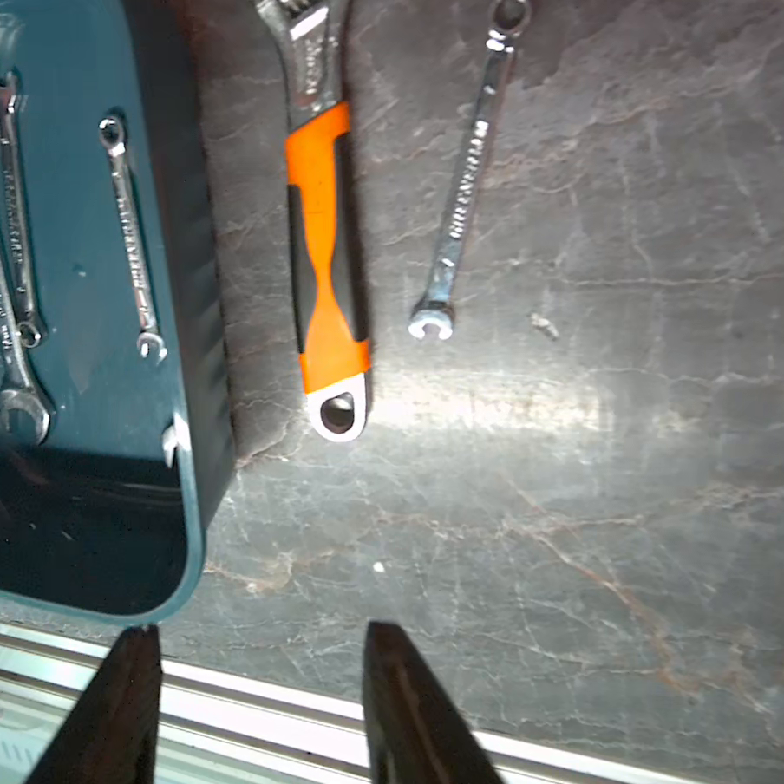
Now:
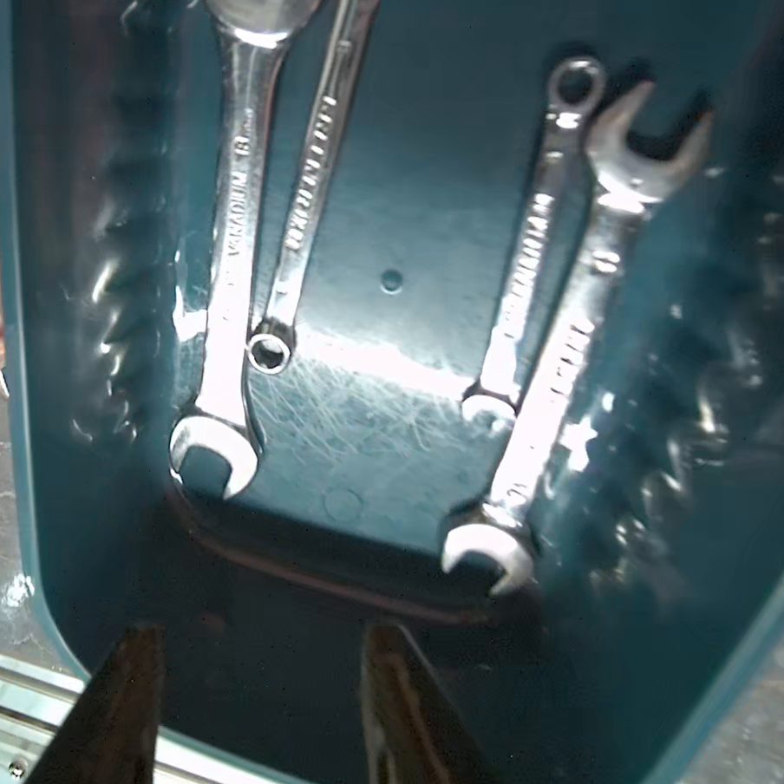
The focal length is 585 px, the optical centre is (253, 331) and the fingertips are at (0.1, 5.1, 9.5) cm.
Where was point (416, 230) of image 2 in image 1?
[77, 236]
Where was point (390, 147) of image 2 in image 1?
[49, 192]
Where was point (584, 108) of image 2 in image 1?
[119, 143]
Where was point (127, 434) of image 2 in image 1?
out of view
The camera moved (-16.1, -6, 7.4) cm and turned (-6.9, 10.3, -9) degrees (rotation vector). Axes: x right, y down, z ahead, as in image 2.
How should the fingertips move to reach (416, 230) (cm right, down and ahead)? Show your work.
Same point in image 1: (77, 236)
Lens distortion: small
With the camera's turn undone = (77, 236) rotated by (6.9, -10.3, 9) degrees = (-28, 114)
Parallax in x = -28 - 416 = -444 px
Pixels from centre = -28 - 253 = -281 px
Depth = (focal length * move right - pixels from centre * move ahead) / parallax = (585 * (-16.1) - (-281) * 7.4) / (-444) = (-9418.5 - (-2079.4)) / (-444) = -7339.1 / (-444) = 16.5 cm
Right of the camera ~ 4.6 cm
Down from the camera ~ -2.6 cm
From the fingertips = (right, down, depth) - fingertips = (4.6, -2.6, 16.5) - (0.1, 5.1, 9.5) = (4.5, -7.7, 7.0) cm
Between the fingers? no
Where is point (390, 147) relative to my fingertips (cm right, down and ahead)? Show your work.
Same point in image 1: (49, 192)
Lens distortion: small
With the camera's turn undone = (49, 192) rotated by (6.9, -10.3, 9) degrees = (-56, 56)
Parallax in x = -56 - 390 = -446 px
Pixels from centre = -56 - 253 = -309 px
Depth = (focal length * move right - pixels from centre * move ahead) / parallax = (585 * (-16.1) - (-309) * 7.4) / (-446) = (-9418.5 - (-2286.6)) / (-446) = -7131.9 / (-446) = 16.0 cm
Right of the camera ~ 3.8 cm
Down from the camera ~ -4.7 cm
From the fingertips = (right, down, depth) - fingertips = (3.8, -4.7, 16.0) - (0.1, 5.1, 9.5) = (3.7, -9.8, 6.5) cm
Between the fingers? no
